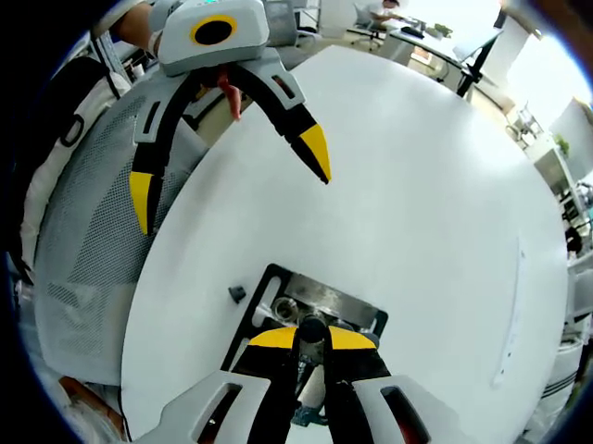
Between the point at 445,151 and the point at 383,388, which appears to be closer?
the point at 383,388

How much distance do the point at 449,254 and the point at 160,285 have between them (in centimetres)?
37.8

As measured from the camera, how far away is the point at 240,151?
249mm

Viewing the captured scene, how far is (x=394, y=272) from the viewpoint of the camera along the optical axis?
20.5 centimetres

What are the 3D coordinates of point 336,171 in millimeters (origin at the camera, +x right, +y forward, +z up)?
(41, 242, 81)

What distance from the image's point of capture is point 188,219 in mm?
218

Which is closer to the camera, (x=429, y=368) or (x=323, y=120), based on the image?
(x=429, y=368)

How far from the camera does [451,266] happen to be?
0.208m

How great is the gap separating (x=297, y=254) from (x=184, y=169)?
207 millimetres

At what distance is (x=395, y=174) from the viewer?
24.5 centimetres

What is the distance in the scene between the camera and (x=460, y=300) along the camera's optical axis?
7.64 inches

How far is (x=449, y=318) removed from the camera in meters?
0.187

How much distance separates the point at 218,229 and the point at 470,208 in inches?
14.71

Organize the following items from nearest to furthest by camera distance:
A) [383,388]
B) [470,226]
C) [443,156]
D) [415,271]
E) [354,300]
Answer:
1. [383,388]
2. [354,300]
3. [415,271]
4. [470,226]
5. [443,156]

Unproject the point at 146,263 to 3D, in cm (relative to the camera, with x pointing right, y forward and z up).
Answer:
(-21.2, 19.9, -3.9)

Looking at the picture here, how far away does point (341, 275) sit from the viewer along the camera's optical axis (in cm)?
20.4

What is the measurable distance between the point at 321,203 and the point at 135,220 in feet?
0.883
